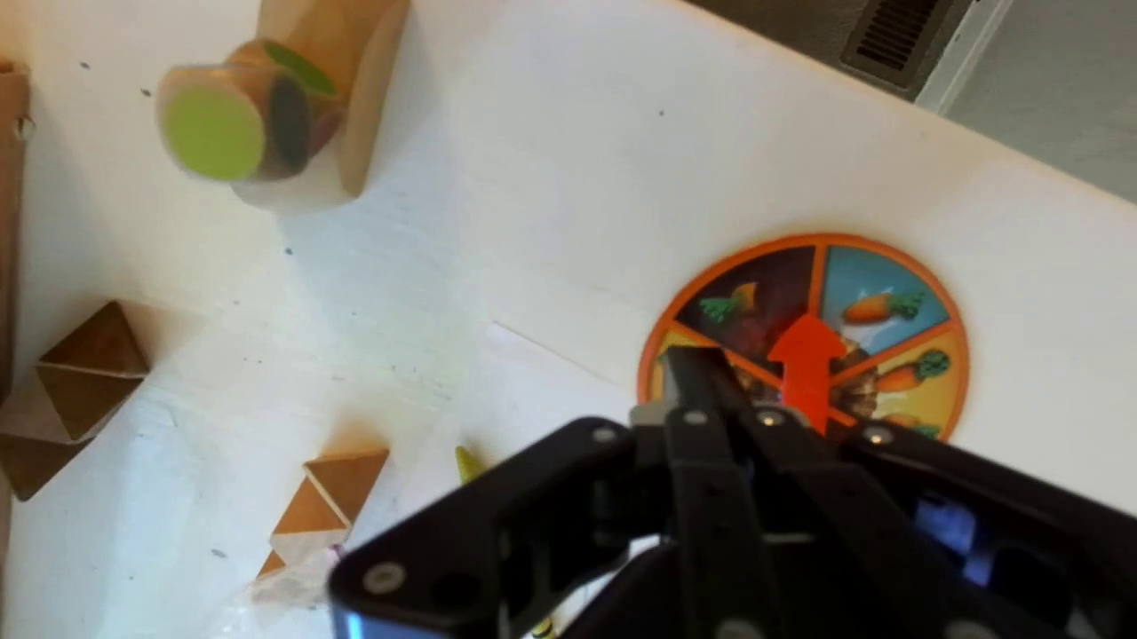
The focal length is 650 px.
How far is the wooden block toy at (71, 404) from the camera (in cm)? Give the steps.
True size ≈ 2.6 cm
Edge pixels: (35, 369), (100, 431)
Size in pixels = √((100 − 35)² + (431 − 369)²) = 90 px
Distance = focal length × true size / size in pixels = 650 × 2.6 / 90 = 18.8 cm
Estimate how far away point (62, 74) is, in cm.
16.9
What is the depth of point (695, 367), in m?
0.154
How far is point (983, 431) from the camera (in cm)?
19.7
